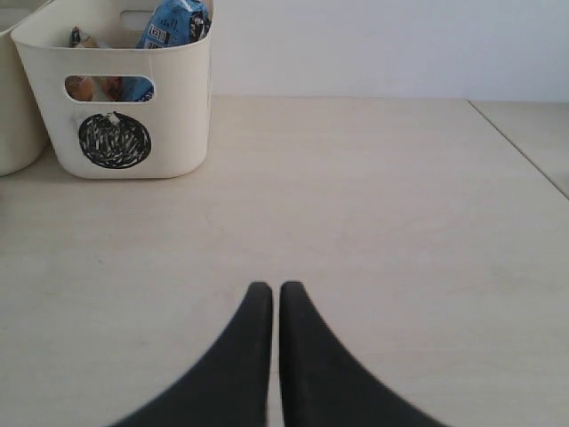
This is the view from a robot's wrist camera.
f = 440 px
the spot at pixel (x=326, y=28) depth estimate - 0.612 meters.
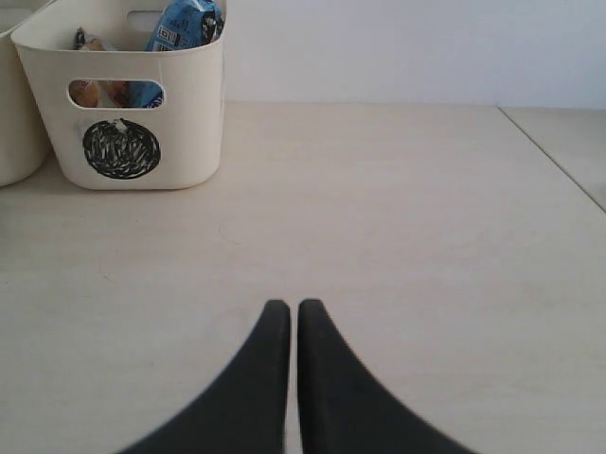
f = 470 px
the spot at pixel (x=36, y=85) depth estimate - 0.397 meters.
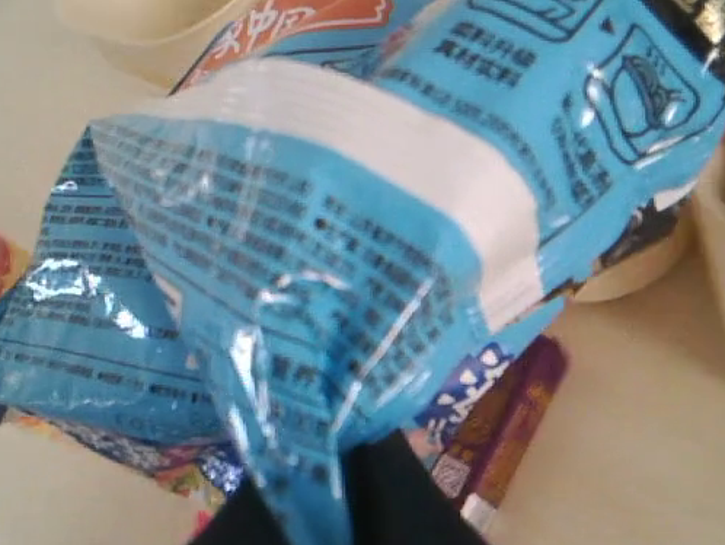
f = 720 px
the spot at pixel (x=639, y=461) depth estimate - 0.304 meters.
